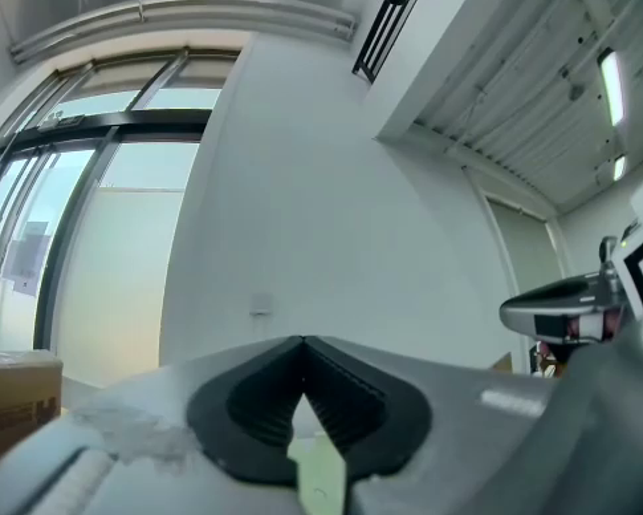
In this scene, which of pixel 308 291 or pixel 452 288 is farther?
pixel 452 288

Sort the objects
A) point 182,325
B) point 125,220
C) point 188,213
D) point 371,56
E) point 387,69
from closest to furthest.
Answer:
1. point 182,325
2. point 188,213
3. point 125,220
4. point 387,69
5. point 371,56

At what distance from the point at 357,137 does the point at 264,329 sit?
1.319 meters

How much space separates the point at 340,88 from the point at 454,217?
1.486 metres

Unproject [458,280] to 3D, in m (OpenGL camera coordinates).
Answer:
(0.834, -0.155, -1.127)

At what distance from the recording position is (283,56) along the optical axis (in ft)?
4.759

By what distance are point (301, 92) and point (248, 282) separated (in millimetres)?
1507

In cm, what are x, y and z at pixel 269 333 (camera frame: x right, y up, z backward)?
(-18.9, -29.1, -72.3)

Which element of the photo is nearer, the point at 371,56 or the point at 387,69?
the point at 387,69

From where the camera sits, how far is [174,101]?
1.296 metres

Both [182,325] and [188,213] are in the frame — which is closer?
[182,325]

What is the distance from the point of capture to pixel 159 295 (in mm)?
851

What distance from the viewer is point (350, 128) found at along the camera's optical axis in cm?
127.1

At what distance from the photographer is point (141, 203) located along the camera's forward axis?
0.947 meters

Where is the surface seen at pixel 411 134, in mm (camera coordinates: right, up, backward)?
(728, 932, -1337)

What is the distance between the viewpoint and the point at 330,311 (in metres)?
0.826

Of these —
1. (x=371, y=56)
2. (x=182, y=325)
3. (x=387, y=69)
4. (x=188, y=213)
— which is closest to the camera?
(x=182, y=325)

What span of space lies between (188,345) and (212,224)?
1.608 ft

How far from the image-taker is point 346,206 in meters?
1.017

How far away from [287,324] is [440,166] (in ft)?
5.662

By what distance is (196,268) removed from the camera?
695 mm

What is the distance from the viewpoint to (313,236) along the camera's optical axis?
902 mm

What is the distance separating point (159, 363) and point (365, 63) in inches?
110.17
